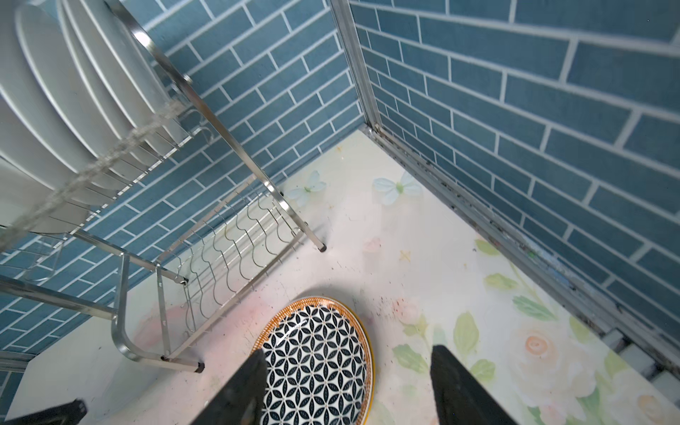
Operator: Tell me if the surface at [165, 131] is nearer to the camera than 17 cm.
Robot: No.
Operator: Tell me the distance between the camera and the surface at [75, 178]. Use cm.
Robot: 24 cm.
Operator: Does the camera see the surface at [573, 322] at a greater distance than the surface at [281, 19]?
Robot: No.
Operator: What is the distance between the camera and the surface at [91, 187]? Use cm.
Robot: 28 cm.
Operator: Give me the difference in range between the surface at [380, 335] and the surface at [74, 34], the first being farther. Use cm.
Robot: 15 cm.
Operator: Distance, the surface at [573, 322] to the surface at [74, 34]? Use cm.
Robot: 61 cm.
